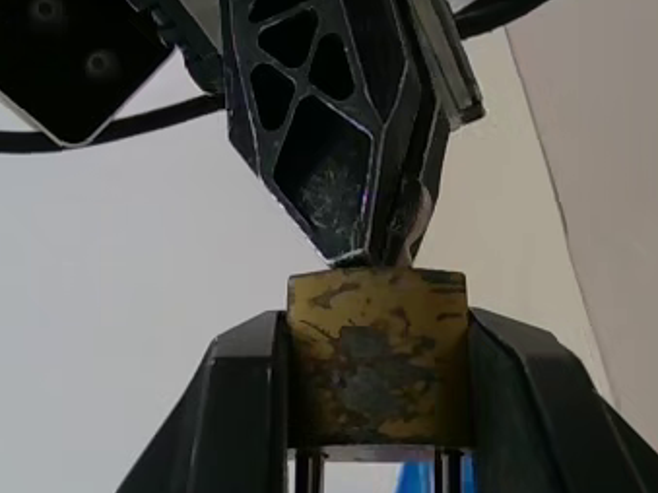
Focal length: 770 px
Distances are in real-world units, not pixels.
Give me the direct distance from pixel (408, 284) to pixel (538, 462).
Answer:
3.2 cm
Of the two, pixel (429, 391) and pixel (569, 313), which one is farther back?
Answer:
pixel (569, 313)
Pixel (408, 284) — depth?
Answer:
9.4 cm
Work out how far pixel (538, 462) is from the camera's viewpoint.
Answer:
6.7 cm
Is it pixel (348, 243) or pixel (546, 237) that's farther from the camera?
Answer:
pixel (546, 237)
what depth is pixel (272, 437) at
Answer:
6.9 cm
